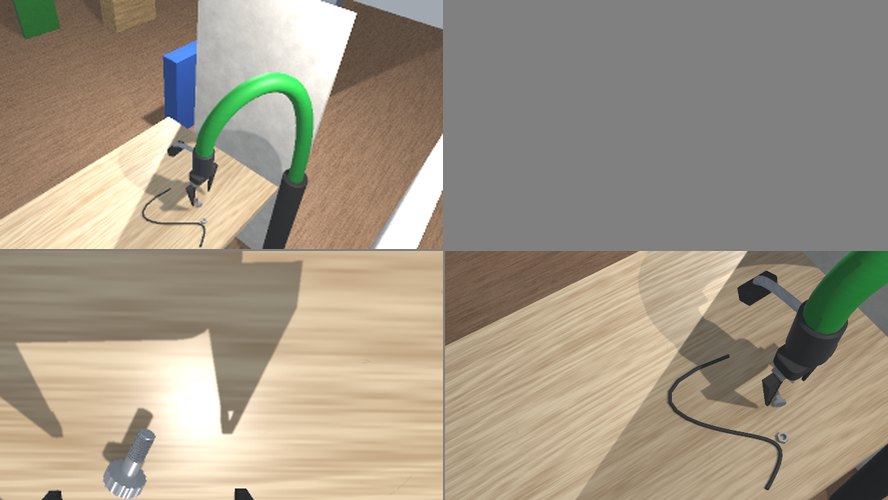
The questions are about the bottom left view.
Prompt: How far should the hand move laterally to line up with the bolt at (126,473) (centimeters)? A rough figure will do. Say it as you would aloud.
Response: left one centimetre

